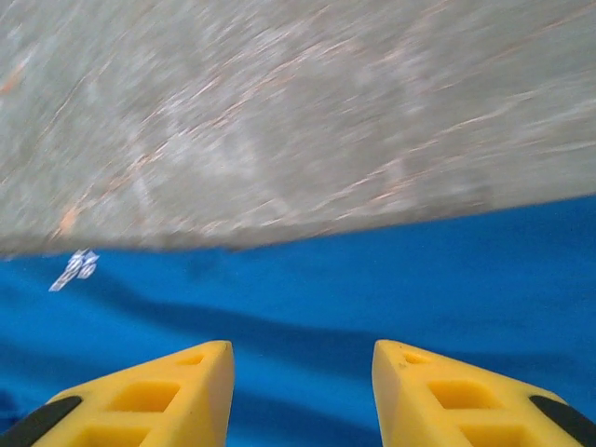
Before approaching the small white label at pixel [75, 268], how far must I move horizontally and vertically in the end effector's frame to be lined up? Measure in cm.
Move the gripper 12.9 centimeters left and 4.2 centimeters down.
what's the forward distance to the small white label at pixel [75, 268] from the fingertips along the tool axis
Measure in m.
Still 0.105 meters.
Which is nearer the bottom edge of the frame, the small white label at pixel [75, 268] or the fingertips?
The fingertips are nearer the bottom of the frame than the small white label at pixel [75, 268].
